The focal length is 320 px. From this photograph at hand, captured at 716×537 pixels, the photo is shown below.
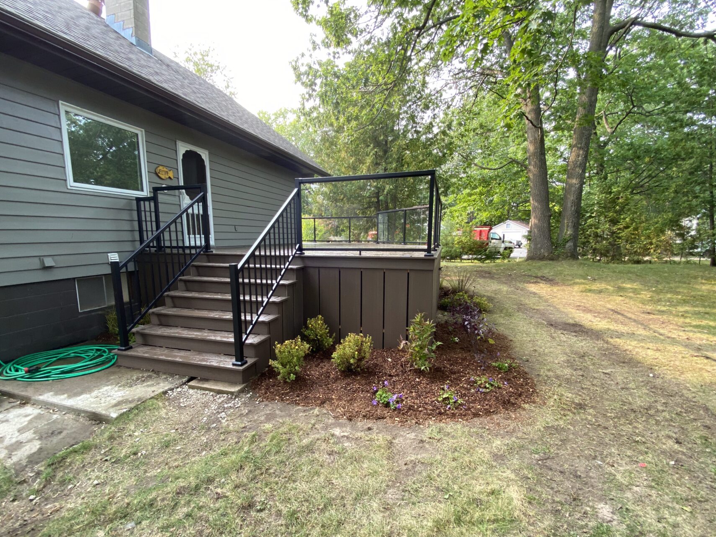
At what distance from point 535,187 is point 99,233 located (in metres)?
11.1

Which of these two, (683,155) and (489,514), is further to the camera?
(683,155)

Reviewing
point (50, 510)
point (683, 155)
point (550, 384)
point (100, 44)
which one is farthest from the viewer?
point (683, 155)

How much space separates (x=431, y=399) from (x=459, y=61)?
380 inches

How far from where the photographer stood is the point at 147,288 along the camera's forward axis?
4.46m

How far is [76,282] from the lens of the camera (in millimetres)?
3909

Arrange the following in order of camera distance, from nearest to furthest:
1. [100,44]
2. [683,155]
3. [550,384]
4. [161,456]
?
1. [161,456]
2. [550,384]
3. [100,44]
4. [683,155]

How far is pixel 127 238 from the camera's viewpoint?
15.0 ft

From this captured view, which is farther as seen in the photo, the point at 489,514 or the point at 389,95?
the point at 389,95

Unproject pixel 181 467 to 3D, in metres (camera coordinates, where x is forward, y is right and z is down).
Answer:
(1.84, -1.08, 1.22)

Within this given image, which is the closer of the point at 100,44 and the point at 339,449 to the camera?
the point at 339,449

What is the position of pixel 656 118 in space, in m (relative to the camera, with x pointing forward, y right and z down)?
(13.56, 11.80, -5.92)

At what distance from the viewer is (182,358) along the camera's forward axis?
3078mm

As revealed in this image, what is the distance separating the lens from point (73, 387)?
274 centimetres

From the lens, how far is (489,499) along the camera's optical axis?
1.66 m

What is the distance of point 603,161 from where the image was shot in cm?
1469

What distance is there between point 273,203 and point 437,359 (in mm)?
6334

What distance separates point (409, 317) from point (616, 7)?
19170 mm

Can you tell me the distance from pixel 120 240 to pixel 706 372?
7.23 meters

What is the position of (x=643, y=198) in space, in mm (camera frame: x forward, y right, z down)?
(13553, 11414, -2761)

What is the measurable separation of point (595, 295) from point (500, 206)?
48.8 ft

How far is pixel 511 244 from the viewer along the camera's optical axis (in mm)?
18520

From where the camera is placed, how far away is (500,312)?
5649 millimetres
